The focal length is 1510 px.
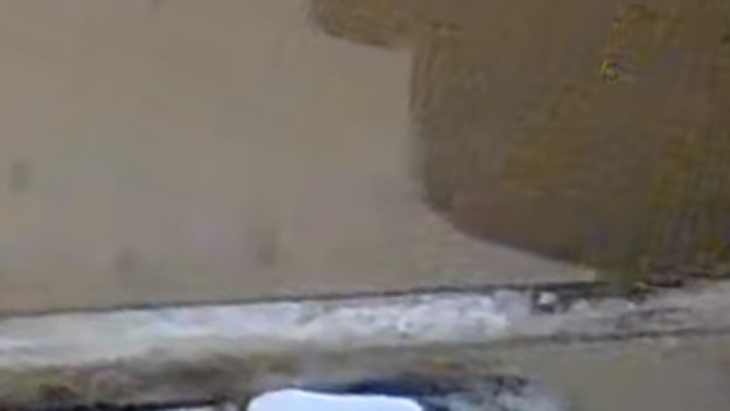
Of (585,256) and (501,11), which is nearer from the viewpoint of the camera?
(501,11)

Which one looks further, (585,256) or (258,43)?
(585,256)

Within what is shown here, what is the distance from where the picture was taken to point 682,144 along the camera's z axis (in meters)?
0.586

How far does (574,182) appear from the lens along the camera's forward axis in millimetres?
597

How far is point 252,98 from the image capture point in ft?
1.807

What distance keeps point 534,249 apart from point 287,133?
0.406 feet

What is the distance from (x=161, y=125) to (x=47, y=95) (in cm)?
4.2

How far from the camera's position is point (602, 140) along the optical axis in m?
0.580

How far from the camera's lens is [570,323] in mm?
569

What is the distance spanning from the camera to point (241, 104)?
552 mm

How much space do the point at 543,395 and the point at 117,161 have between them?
9.35 inches

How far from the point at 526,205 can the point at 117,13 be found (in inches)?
7.28

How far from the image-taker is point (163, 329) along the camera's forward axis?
1.823 feet

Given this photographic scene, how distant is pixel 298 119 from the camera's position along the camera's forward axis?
0.562m

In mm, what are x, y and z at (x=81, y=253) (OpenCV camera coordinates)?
(-112, 19, 612)

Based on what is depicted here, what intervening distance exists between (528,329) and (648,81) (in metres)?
0.104

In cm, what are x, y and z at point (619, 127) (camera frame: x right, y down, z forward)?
(9.8, -3.0, 57.6)

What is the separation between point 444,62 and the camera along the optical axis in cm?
53.9

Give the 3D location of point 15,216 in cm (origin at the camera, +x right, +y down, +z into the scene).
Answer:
(-13.2, 0.4, 59.1)

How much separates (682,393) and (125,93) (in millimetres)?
299

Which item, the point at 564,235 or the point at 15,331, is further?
the point at 564,235
